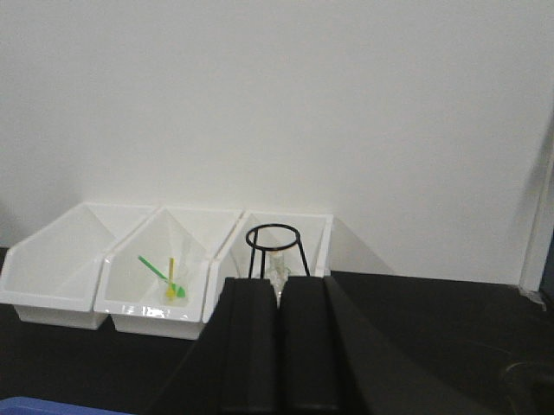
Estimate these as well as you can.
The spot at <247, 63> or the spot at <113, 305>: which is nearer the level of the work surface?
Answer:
spot at <113, 305>
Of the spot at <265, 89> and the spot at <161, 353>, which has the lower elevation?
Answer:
spot at <161, 353>
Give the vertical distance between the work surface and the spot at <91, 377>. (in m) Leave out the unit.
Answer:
0.000
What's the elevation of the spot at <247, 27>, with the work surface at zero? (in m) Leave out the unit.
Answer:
0.410
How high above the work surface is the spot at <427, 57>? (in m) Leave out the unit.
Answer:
0.365
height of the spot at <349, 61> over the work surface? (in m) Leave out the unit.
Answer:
0.360
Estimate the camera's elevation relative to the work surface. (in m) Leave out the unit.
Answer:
0.426
